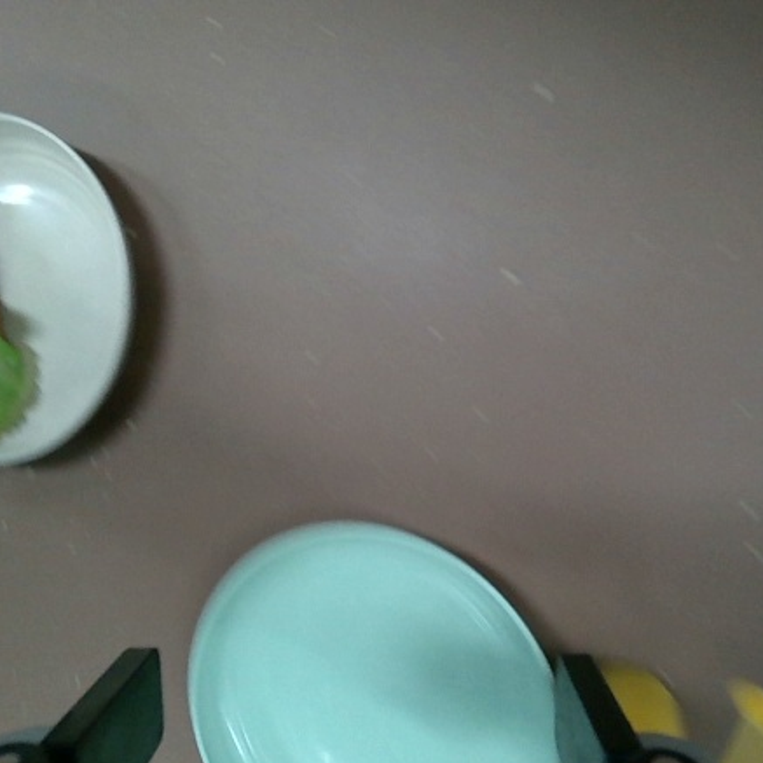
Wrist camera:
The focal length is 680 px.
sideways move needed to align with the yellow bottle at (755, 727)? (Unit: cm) 14.9 cm right
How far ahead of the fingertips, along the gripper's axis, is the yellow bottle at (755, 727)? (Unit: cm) Around 9.3 cm
